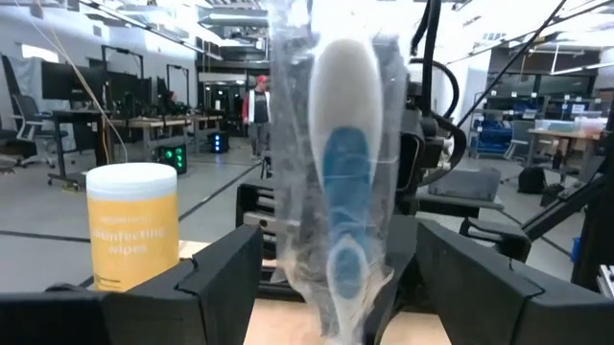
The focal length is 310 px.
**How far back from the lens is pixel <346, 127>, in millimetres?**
Depth: 93 mm.

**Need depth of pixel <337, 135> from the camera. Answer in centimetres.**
Roughly 9.4 cm from the viewpoint.

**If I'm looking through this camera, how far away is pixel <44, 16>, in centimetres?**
About 451.9 cm from the camera.

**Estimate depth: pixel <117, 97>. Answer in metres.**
It's 4.100 m away.

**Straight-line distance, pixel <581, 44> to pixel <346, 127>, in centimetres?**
That's roughly 675.0 cm.

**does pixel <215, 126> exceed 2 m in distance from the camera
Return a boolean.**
True

